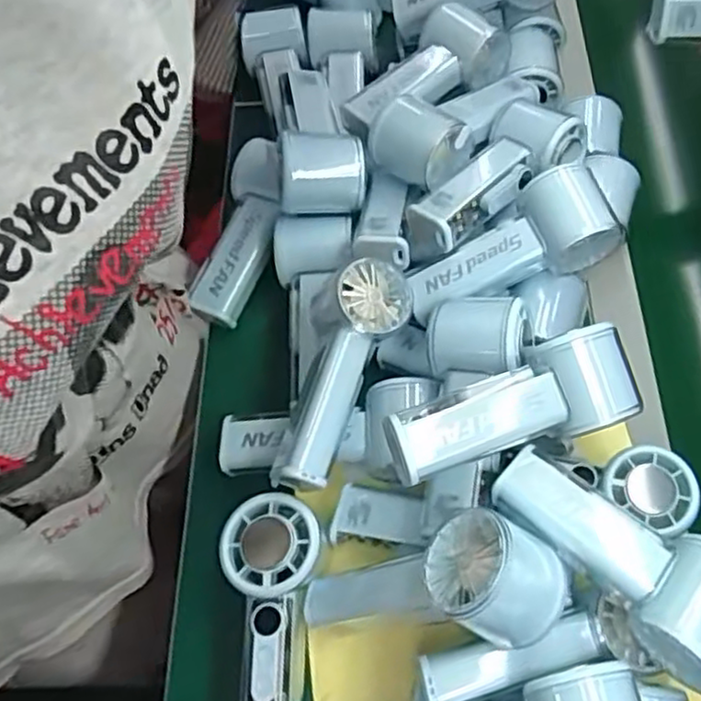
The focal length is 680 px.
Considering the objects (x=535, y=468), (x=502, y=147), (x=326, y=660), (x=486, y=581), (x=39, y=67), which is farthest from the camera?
(x=502, y=147)

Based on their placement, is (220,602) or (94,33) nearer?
(94,33)

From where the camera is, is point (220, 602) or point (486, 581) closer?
point (486, 581)

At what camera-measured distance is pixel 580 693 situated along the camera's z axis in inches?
13.30

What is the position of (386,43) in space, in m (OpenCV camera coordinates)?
(0.036, -0.287, 0.624)

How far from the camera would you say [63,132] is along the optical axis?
0.23 metres

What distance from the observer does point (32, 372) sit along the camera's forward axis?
0.24 m

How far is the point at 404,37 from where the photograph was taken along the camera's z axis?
598mm

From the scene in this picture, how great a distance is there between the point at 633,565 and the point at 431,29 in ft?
1.43

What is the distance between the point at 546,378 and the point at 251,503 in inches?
7.55

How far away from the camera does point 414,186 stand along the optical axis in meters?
0.51

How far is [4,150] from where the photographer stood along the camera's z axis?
220 millimetres

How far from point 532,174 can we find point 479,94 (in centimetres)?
9.5

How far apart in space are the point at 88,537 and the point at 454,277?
287 mm

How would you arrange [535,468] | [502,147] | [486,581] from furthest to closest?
[502,147], [535,468], [486,581]

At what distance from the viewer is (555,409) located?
0.39 meters

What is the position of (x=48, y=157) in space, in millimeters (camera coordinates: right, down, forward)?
(-91, -61, 228)

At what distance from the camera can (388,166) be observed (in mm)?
508

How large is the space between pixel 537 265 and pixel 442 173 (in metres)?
0.10

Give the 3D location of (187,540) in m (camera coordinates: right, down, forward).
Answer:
(-0.104, 0.127, 0.497)

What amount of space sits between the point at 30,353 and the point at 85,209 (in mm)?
49

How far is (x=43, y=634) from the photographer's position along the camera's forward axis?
19.45 inches

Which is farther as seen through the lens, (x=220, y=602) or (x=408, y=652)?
(x=220, y=602)
